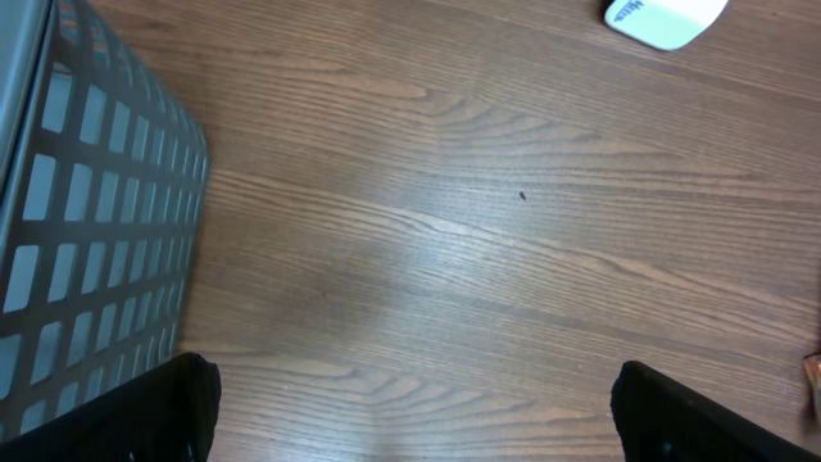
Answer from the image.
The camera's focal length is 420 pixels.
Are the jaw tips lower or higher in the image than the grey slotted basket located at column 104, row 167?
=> In the image, the jaw tips appear lower than the grey slotted basket located at column 104, row 167.
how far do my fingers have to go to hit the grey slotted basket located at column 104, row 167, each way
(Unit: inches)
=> 6.1in to the left, 0.4in up and 5.1in forward in the gripper frame.
